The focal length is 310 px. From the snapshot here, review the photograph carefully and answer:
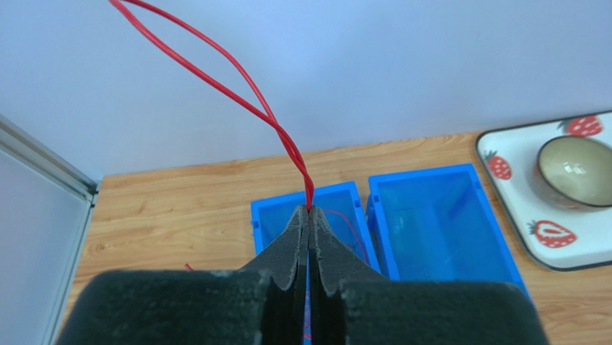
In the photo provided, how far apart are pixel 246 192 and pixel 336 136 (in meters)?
0.199

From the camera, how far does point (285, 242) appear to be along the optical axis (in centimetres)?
9.8

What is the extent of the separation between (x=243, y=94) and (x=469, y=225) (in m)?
0.387

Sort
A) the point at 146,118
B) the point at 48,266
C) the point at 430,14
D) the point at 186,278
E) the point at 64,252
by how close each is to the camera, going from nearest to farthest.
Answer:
1. the point at 186,278
2. the point at 430,14
3. the point at 146,118
4. the point at 48,266
5. the point at 64,252

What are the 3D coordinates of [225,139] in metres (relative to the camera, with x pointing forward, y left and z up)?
(0.567, 0.145, 0.059)

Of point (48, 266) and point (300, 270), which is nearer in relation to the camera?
point (300, 270)

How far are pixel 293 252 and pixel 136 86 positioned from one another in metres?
0.452

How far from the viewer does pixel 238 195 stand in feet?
1.906

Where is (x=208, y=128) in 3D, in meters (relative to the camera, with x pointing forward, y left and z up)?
(0.535, 0.166, 0.075)

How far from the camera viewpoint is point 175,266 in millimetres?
522

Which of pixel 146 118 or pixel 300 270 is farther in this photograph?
pixel 146 118

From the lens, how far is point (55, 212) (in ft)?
1.881

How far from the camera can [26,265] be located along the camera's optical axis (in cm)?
50.4

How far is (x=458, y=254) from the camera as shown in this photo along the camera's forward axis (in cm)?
48.3

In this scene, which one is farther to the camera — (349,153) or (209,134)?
(349,153)

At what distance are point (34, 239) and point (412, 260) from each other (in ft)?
2.051

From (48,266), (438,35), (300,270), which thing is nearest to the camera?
(300,270)

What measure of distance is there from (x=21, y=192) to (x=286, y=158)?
1.460ft

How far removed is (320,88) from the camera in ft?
1.568

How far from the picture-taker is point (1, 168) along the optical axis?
19.32 inches

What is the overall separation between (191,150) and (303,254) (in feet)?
1.780

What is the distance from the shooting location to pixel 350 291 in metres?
0.033

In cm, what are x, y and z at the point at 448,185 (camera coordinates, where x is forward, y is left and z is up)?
(46.9, -21.7, -2.0)
